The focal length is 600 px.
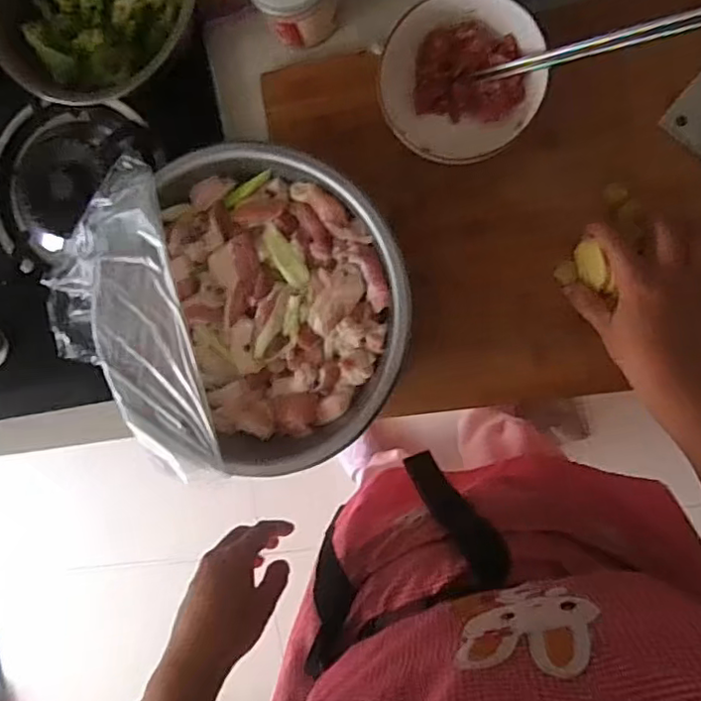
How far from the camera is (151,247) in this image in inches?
21.49

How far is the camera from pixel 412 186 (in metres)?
0.602

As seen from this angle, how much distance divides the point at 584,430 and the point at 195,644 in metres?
1.141

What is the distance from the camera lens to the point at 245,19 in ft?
2.042

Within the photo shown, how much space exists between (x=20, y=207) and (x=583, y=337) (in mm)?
604

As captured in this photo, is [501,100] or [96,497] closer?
[501,100]

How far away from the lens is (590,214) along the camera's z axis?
57.2cm

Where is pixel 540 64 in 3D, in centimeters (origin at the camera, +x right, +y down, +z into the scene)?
(16.2, -24.5, 51.4)

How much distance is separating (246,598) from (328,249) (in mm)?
312

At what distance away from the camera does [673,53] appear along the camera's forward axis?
1.820 ft

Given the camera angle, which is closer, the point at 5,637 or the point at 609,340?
the point at 609,340

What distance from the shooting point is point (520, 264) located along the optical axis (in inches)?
23.11

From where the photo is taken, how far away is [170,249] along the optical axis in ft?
1.875

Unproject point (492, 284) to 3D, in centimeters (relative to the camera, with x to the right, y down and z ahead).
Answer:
(13.9, -6.7, 59.9)

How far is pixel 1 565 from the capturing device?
164.1 cm

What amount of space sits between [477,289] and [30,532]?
161.4 cm

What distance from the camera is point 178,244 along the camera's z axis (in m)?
0.576

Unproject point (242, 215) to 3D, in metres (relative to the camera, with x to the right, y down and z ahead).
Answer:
(-0.103, -0.128, 0.556)

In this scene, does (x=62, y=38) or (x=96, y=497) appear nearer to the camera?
(x=62, y=38)

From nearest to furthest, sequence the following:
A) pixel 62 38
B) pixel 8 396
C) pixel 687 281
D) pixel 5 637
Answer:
pixel 687 281, pixel 62 38, pixel 8 396, pixel 5 637

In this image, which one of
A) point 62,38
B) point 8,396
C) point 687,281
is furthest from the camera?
point 8,396

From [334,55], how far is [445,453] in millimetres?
989

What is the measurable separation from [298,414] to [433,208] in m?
0.246
